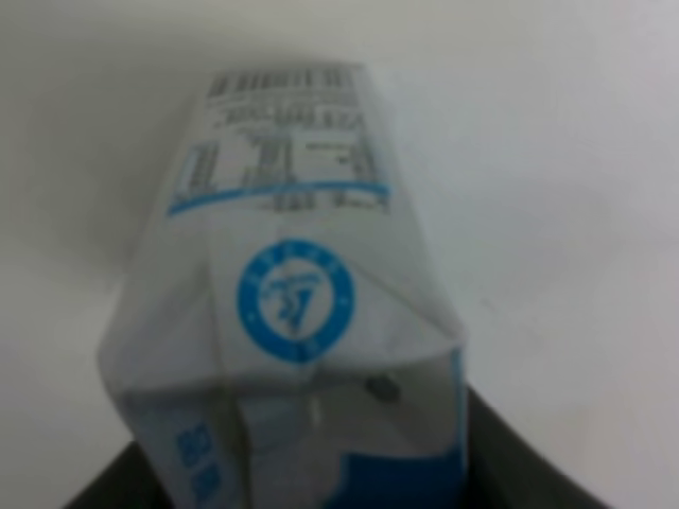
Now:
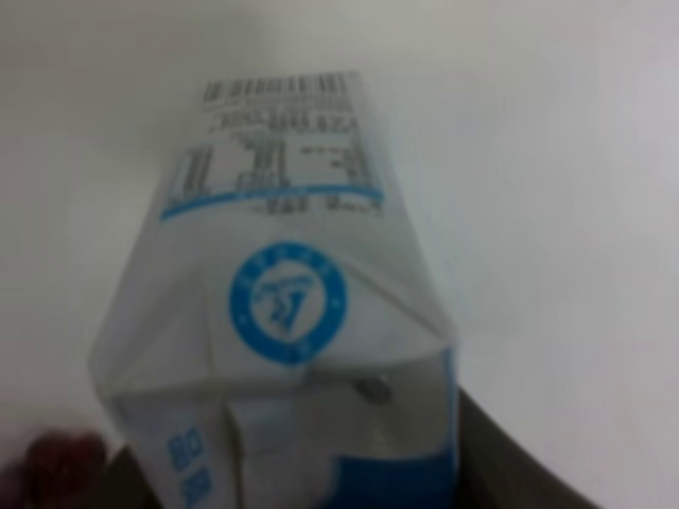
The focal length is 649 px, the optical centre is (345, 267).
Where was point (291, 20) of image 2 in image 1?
[190, 48]
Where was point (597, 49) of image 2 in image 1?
out of view
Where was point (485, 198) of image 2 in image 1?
[507, 215]
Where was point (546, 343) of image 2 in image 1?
[623, 365]
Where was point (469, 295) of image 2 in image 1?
[511, 331]
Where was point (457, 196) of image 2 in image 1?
[470, 220]
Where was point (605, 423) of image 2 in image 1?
out of view
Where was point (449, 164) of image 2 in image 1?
[449, 184]
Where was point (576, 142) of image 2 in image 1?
[618, 118]
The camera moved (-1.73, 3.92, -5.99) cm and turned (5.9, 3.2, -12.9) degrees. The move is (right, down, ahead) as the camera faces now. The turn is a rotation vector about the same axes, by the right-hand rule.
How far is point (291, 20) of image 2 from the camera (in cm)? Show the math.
In image 1: (190, 48)
Lens distortion: small
Without the rotation = (190, 48) rotated by (-5.9, -3.2, 12.9) degrees = (202, 85)
Shift in x = 202 - 291 = -89 px
Pixels from centre = 202 - 345 = -143 px
Depth = (focal length · move right - pixels from centre · move ahead) / shift = (649 · (-1.73) - (-143) · (-5.99)) / (-89) = (-1122.77 - 856.57) / (-89) = -1979.34 / (-89) = 22.2 cm
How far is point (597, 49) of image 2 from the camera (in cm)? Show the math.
In image 1: out of view, so can't triangulate
Estimated depth ≈ 21.8 cm
